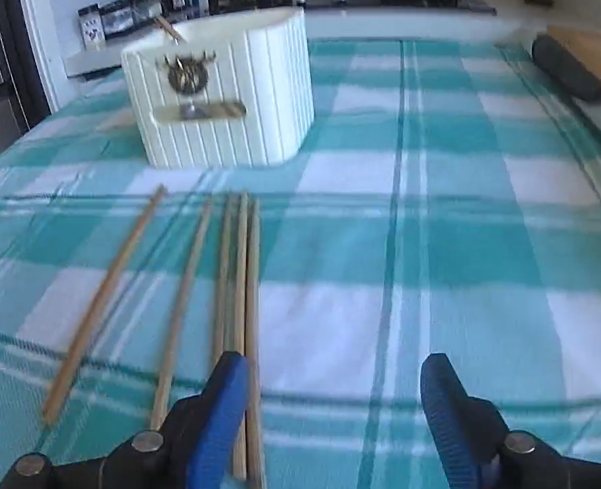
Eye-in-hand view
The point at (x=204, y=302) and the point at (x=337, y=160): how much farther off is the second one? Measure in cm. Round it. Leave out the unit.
12
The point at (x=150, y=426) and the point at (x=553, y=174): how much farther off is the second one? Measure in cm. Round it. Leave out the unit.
13
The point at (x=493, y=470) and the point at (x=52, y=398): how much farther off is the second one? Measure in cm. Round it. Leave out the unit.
14
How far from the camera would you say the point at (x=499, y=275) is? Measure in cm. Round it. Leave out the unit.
24
